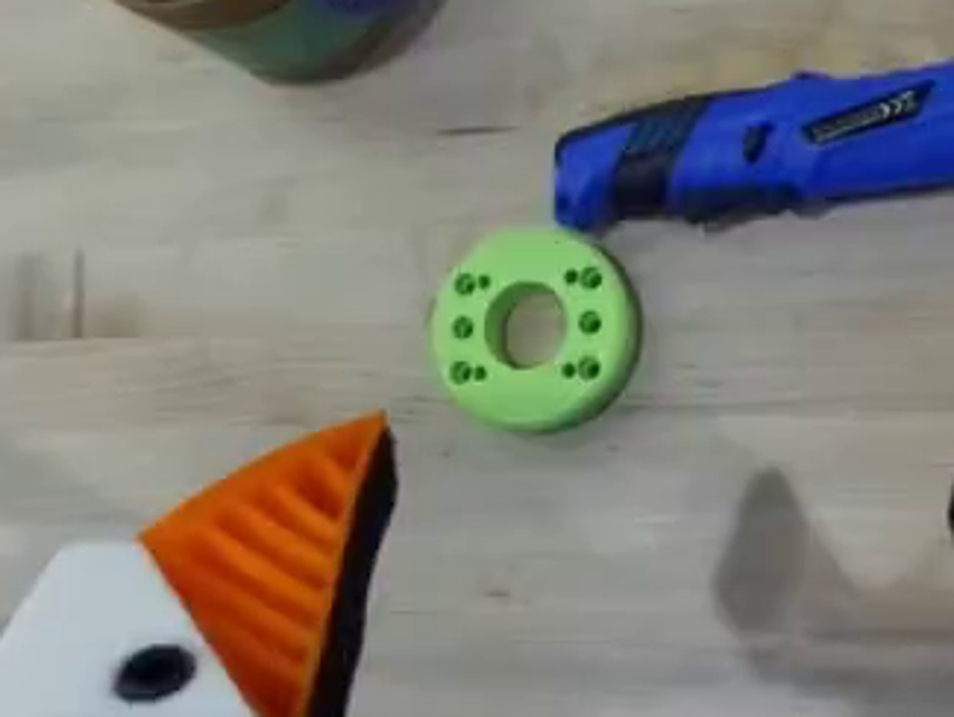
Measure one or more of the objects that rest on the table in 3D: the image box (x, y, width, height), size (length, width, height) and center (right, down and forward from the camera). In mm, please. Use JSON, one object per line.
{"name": "green plastic ring", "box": [429, 229, 211, 203], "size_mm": [90, 85, 22], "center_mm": [28, -10, 465]}

